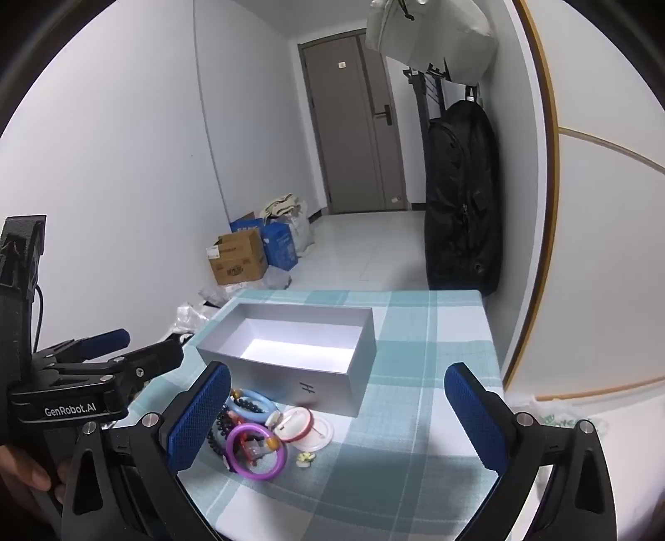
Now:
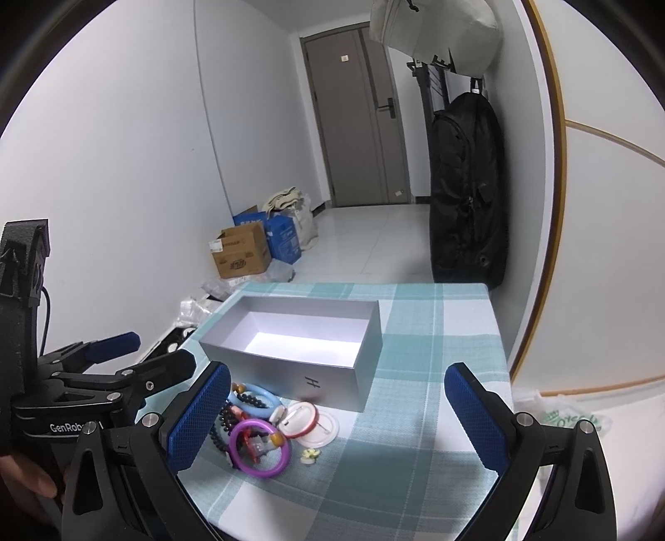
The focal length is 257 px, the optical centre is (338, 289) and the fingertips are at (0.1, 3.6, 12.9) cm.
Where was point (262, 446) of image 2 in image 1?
[258, 449]
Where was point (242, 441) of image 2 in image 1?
[239, 445]
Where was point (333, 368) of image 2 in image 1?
[328, 374]
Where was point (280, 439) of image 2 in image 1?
[276, 443]
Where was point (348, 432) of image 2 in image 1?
[342, 436]
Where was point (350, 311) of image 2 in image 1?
[345, 318]
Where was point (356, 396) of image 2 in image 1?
[350, 402]
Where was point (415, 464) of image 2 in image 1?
[408, 467]
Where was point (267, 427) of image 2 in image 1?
[263, 431]
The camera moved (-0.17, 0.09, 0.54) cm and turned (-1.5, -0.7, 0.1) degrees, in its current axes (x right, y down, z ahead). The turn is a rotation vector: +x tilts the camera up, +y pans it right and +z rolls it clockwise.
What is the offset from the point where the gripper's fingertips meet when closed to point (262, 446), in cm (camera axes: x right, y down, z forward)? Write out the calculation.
Match in image 1: (258, 449)
Lens distortion: too large to triangulate
Depth by eye: about 18.7 cm
Right of the camera: about -6.7 cm
Down from the camera: about 13.7 cm
From the fingertips = (right, down, depth) - fingertips = (-6.7, 13.7, 18.7) - (0.1, 3.6, 12.9) = (-6.8, 10.1, 5.8) cm
Between the fingers? no
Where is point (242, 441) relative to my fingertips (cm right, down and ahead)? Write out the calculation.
Match in image 1: (239, 445)
Lens distortion: too large to triangulate
Depth by eye: about 18.7 cm
Right of the camera: about -8.5 cm
Down from the camera: about 13.5 cm
From the fingertips = (right, down, depth) - fingertips = (-8.5, 13.5, 18.7) - (0.1, 3.6, 12.9) = (-8.6, 9.9, 5.8) cm
Between the fingers? no
